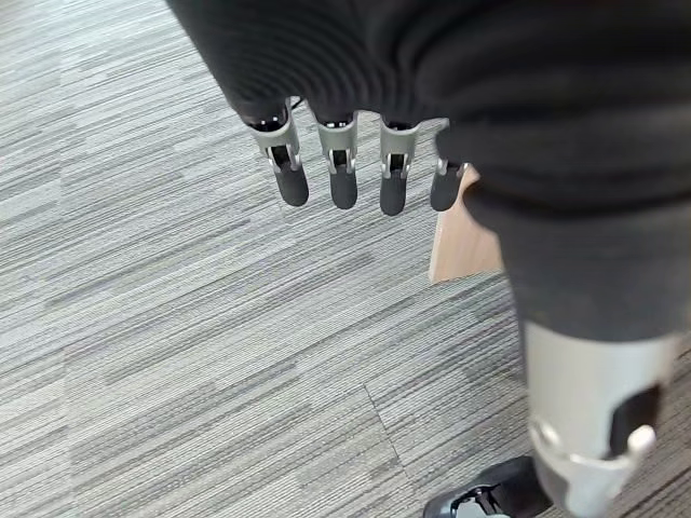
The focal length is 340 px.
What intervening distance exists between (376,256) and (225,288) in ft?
0.83

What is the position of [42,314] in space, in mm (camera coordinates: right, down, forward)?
(-502, 58, 546)

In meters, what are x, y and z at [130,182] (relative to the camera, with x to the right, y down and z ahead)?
(-0.449, -0.193, 0.682)

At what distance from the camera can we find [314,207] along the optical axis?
2.039 feet

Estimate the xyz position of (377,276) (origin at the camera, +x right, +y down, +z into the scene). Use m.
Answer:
(0.039, -0.003, 0.538)

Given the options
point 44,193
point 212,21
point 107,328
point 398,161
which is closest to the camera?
point 212,21

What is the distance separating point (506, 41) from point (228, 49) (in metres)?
0.05

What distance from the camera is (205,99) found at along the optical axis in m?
0.80

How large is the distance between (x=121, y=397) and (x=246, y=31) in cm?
55.8

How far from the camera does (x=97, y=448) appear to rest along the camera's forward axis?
450mm

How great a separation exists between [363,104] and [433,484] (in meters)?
0.45

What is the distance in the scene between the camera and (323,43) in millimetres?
63

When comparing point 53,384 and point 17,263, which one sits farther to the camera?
point 17,263

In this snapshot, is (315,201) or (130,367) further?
(315,201)

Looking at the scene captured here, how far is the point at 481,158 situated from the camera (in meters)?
0.06

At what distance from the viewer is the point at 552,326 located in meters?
0.07

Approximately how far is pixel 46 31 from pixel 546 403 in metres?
1.58

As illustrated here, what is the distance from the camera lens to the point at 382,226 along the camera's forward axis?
1.927 ft

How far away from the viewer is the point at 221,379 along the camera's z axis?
47.9 cm

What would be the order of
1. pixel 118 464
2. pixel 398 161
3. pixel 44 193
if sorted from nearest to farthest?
pixel 398 161 < pixel 118 464 < pixel 44 193

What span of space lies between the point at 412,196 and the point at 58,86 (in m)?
0.96

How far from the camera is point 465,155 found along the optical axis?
0.06 metres

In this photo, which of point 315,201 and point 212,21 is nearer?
point 212,21
